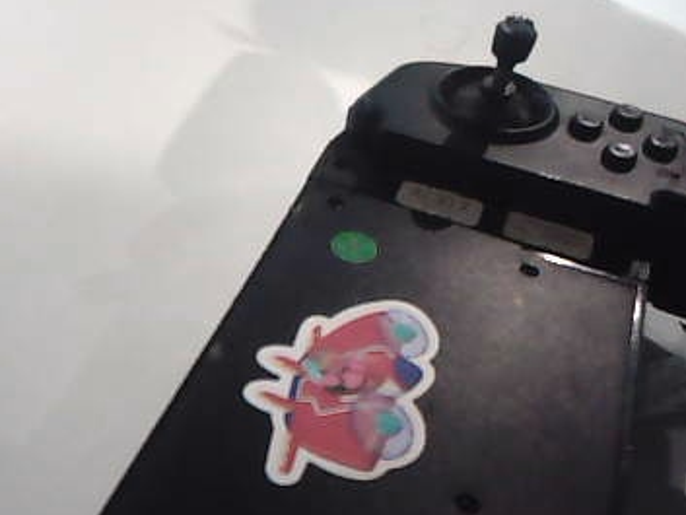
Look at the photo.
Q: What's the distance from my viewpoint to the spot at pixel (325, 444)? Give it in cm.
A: 15.6
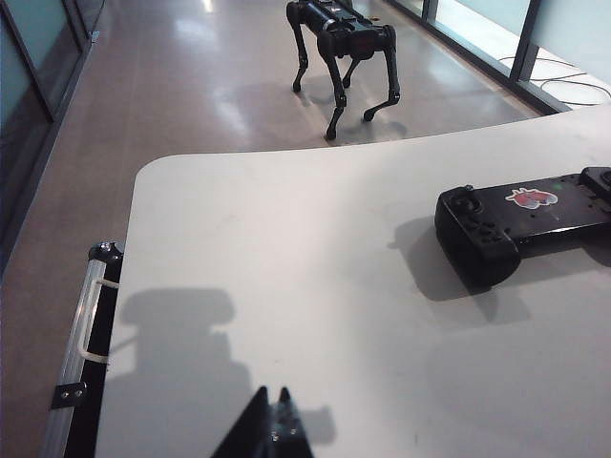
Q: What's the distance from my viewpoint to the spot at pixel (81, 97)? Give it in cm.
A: 229.6
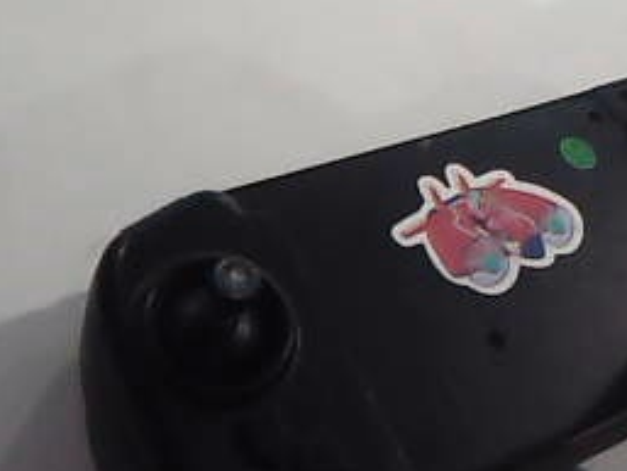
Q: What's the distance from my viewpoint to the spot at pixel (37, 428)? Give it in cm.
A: 24.3
